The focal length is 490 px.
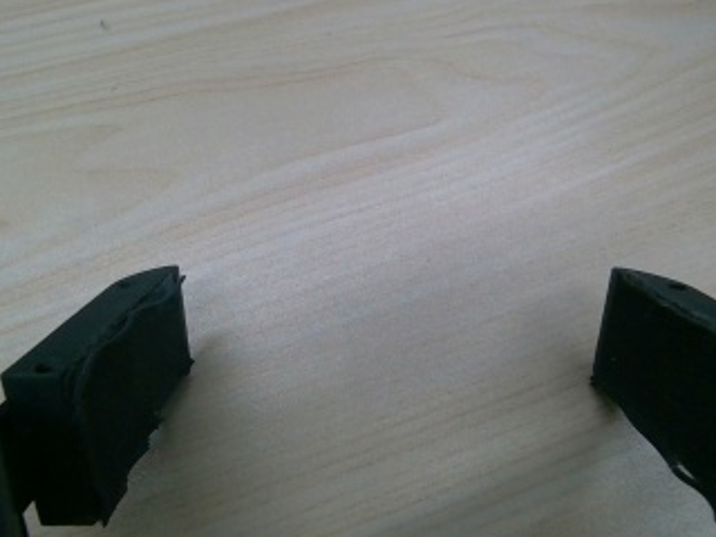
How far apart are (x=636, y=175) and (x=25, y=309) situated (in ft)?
0.494

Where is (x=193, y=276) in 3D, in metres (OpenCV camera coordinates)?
(-0.038, 0.002, 0.112)

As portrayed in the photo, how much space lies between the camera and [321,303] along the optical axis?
10.9cm

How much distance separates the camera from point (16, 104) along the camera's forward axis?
0.445ft

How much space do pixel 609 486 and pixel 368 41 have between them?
0.131 m

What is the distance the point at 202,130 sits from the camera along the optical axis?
13.1cm

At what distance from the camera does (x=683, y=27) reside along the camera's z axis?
0.494 feet

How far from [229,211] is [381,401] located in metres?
0.059

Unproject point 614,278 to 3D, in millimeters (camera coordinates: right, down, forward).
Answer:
(44, 2, 83)

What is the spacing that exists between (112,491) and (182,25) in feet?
0.453

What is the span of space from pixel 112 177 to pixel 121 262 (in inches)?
1.02

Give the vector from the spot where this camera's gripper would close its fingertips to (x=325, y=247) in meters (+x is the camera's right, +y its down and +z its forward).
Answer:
(-0.015, -0.013, 0.001)

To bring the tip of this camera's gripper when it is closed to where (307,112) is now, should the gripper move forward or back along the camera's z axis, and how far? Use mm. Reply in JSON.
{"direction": "forward", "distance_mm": 20}

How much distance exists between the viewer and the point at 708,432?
0.068m

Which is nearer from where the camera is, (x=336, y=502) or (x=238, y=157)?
(x=336, y=502)

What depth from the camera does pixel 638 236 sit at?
0.116 metres

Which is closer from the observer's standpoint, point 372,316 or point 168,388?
point 168,388

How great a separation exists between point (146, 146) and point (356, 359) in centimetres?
8.1

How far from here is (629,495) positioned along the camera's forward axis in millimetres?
91

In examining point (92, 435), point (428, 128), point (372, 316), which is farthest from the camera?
point (428, 128)

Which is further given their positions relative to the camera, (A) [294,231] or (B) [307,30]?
(B) [307,30]

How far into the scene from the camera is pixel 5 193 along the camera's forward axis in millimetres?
122

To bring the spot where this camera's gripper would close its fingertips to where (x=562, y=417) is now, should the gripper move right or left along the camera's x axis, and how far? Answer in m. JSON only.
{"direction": "right", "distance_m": 0.034}

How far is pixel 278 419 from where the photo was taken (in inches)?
3.83

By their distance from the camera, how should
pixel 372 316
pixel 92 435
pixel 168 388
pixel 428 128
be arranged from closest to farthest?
pixel 92 435, pixel 168 388, pixel 372 316, pixel 428 128

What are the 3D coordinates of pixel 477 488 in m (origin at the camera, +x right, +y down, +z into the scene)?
(0.023, 0.042, 0.092)

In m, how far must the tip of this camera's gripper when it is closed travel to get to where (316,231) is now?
0.024
